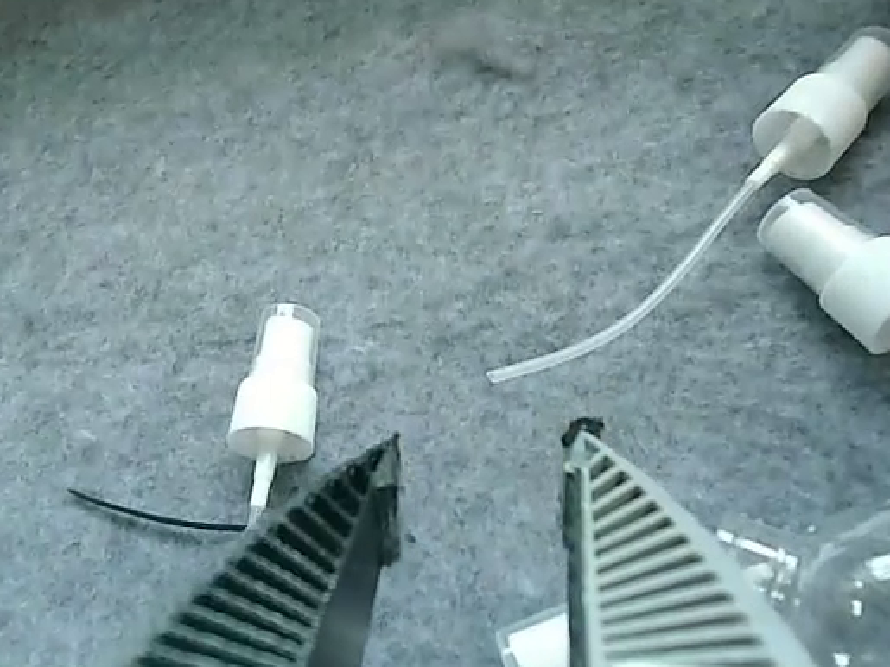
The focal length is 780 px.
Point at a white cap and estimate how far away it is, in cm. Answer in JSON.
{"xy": [833, 97], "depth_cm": 20.1}
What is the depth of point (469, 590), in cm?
18.7
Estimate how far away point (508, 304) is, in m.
0.22
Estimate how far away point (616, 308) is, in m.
0.21
